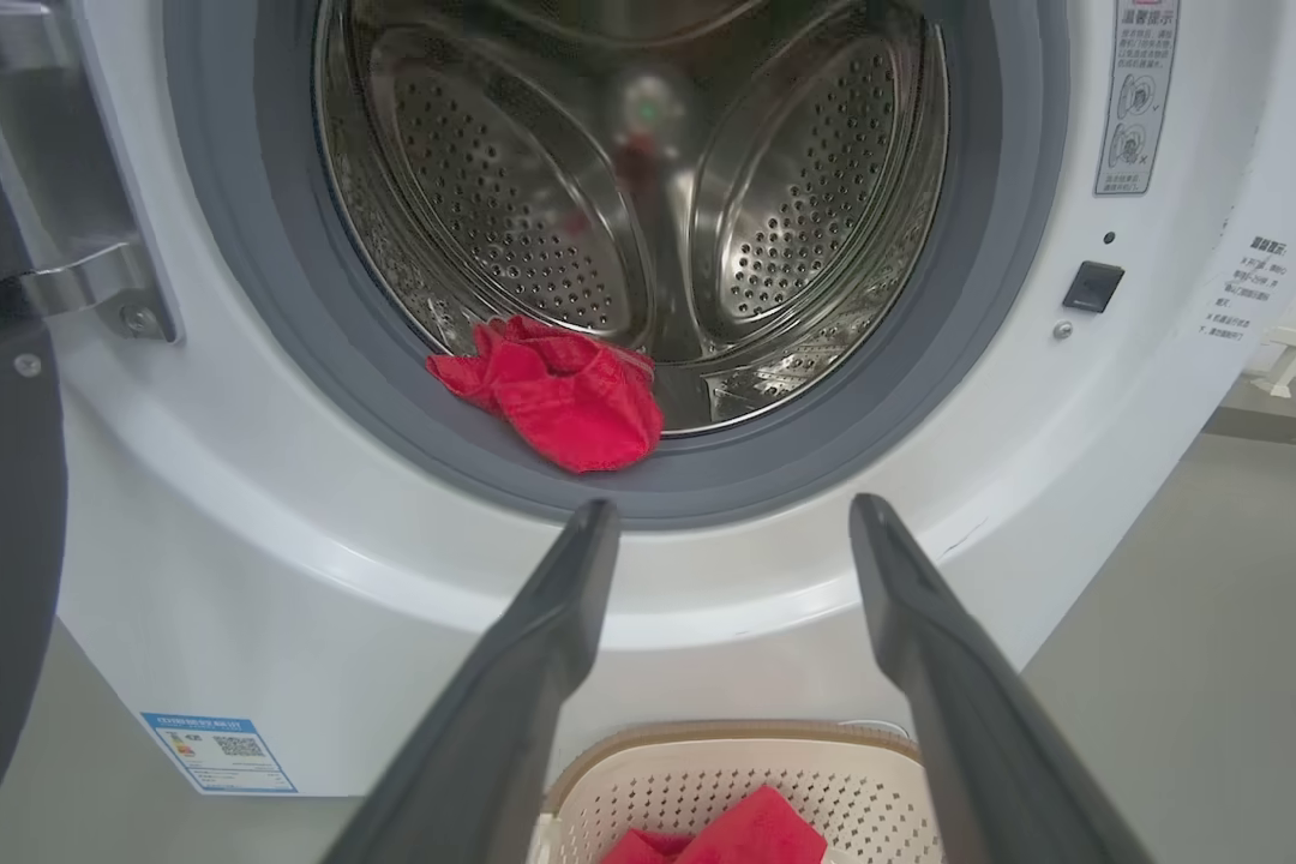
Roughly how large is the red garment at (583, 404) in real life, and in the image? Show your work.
Physical size ≈ 12.9 cm
Edges: (443, 355), (660, 432)
Size in pixels = sqrt((660 - 443)^2 + (432 - 355)^2) = 230 px
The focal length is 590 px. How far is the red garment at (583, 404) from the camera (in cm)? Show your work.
Depth = focal length * physical size / size in pixels = 590 * 12.9 / 230 = 33.1 cm
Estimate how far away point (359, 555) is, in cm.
30.7
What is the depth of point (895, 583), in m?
0.084
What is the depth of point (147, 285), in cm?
21.6
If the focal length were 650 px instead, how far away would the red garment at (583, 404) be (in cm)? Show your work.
Depth = focal length * physical size / size in pixels = 650 * 12.9 / 230 = 36.5 cm
